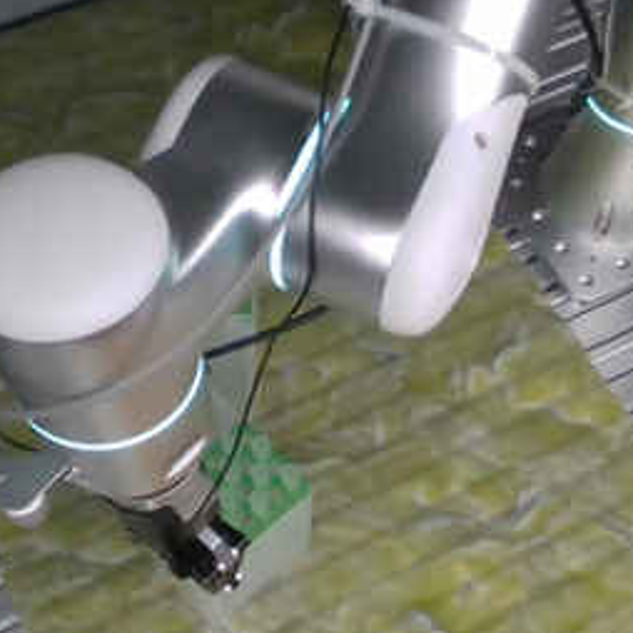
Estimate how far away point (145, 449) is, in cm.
59.5
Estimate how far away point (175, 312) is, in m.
0.52
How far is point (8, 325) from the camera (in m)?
0.47
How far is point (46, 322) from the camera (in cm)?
46.9
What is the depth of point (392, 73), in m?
0.53
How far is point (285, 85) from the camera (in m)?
0.56
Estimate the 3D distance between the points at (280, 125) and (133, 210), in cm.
10.7
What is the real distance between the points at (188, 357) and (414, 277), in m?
0.12
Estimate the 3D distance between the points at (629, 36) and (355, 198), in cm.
57.5
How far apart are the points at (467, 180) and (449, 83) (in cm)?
4.5
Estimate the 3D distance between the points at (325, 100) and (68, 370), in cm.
18.0
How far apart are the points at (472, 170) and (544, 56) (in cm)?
7.1
